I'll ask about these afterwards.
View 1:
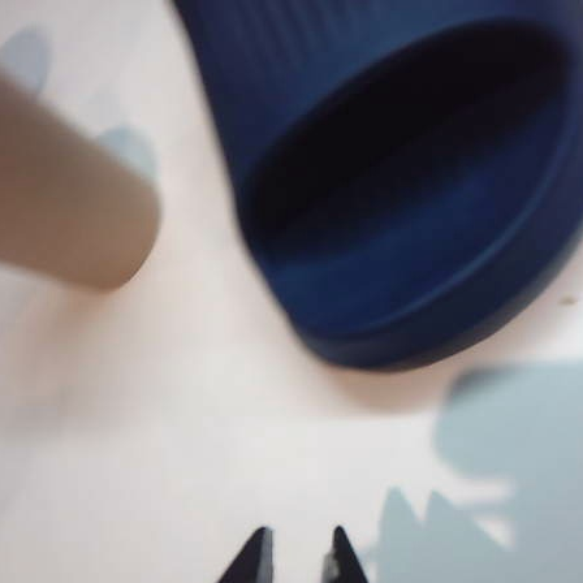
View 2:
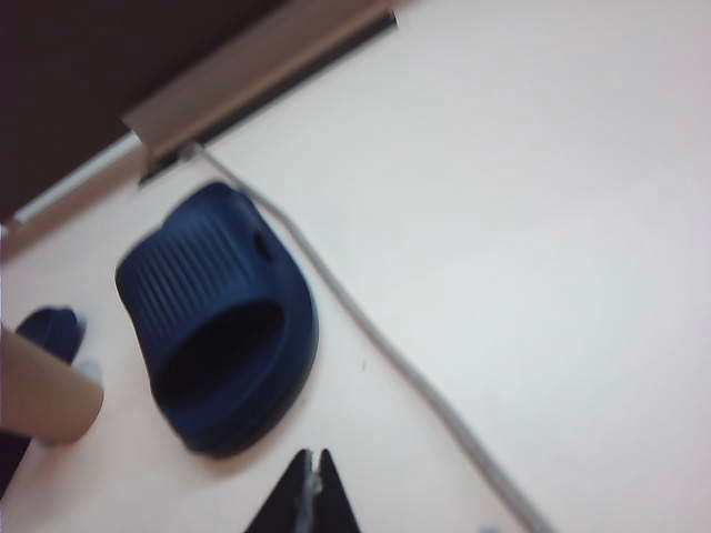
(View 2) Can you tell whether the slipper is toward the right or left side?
Left
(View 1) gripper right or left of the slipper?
Left
